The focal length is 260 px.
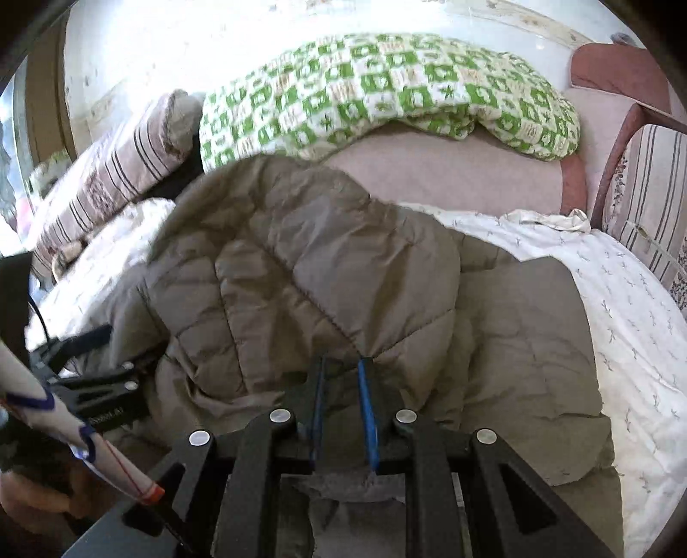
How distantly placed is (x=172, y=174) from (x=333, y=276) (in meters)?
0.611

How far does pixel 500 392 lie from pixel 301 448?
0.382 ft

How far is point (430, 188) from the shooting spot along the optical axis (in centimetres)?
39.5

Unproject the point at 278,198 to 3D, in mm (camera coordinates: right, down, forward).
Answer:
(-47, -75, 191)

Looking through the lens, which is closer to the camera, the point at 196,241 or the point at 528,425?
the point at 528,425

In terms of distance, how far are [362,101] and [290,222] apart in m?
0.247

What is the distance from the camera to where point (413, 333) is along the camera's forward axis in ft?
0.440

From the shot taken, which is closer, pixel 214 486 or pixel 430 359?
pixel 214 486

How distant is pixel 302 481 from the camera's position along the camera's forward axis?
0.113 meters

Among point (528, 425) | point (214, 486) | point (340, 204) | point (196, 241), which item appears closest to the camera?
point (214, 486)

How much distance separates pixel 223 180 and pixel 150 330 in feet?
0.429

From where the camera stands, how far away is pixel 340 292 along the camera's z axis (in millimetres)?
144

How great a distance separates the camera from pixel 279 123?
34.1 cm

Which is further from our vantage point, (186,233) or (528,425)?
(186,233)

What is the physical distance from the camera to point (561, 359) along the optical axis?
12.1 centimetres

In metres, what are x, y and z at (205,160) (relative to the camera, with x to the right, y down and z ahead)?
(-0.245, -0.249, 0.396)

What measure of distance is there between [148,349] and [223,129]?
40.4cm

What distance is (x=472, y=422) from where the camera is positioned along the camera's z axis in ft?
0.377

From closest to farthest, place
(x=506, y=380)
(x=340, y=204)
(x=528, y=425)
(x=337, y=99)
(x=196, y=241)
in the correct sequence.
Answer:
(x=528, y=425) < (x=506, y=380) < (x=196, y=241) < (x=340, y=204) < (x=337, y=99)

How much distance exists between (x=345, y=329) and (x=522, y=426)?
0.115 m

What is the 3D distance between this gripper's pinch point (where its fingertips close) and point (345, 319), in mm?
26

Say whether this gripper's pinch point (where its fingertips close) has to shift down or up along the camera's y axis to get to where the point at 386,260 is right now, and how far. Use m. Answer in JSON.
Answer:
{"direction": "up", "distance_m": 0.057}

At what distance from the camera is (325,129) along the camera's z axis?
12.90 inches

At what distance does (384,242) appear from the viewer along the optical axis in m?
0.158

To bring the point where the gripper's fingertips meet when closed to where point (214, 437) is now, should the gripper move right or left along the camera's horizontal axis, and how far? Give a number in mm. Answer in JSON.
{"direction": "left", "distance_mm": 39}

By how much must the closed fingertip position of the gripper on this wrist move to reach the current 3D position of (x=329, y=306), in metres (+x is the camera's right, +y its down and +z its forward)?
(-0.006, -0.031, 0.015)

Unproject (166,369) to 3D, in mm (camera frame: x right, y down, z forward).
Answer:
(-110, 47, 137)
